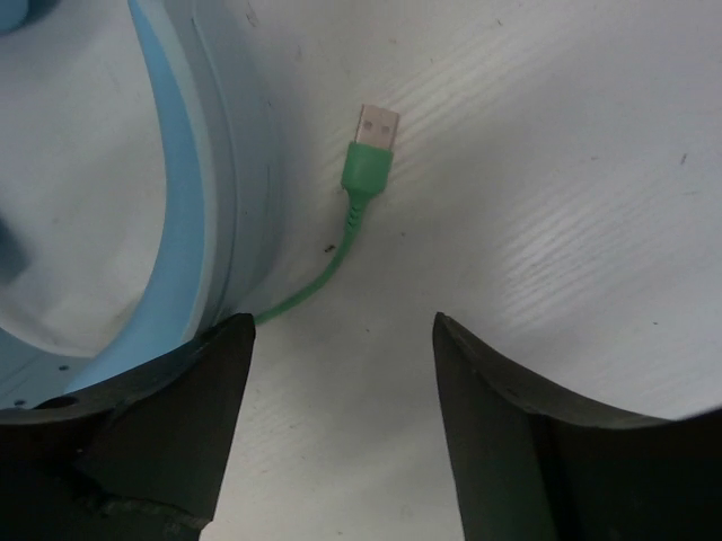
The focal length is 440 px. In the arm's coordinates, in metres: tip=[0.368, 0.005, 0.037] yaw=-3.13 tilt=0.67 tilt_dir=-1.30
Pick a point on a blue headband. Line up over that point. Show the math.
Blue headband: pixel (187, 169)
Spot straight below the gripper: (358, 304)
Gap right in the image ≈ -0.034 m
Gap up in the image ≈ 0.051 m
Image right, in the arm's axes = (cos(yaw), sin(yaw)) = (cos(-3.13), sin(-3.13)) = (-1.000, -0.012)
Image up, in the arm's axes = (-sin(yaw), cos(yaw)) = (0.012, -1.000)
Move = gap right × image right + gap up × image up = -0.034 × (-1.000, -0.012) + 0.051 × (0.012, -1.000) = (0.035, -0.051) m
Goal = tip + move = (0.368, 0.005) + (0.035, -0.051) = (0.403, -0.046) m
Distance to move = √(0.035² + (-0.051)²) = 0.062 m
Lined up before moving (within 0.02 m)? 0.062 ≥ 0.02, so no
